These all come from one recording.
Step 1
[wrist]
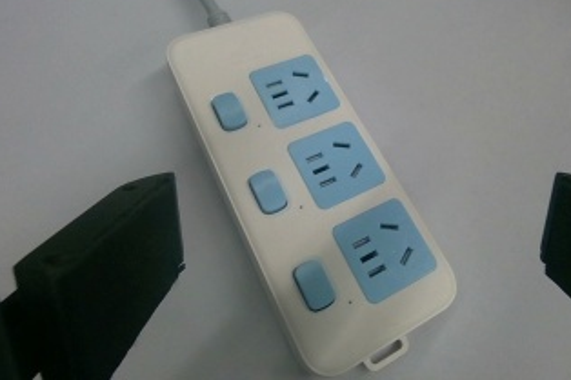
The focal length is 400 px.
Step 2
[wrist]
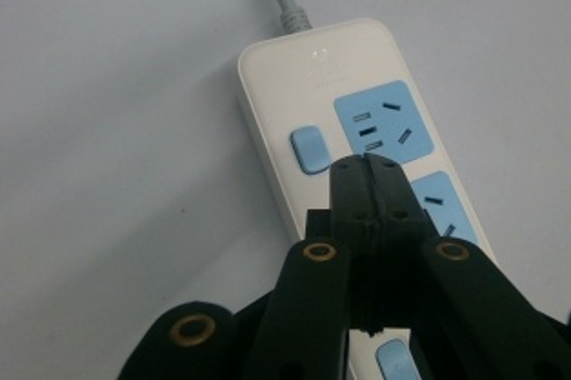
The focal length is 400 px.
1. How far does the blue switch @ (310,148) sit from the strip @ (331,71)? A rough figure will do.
approx. 0.04m
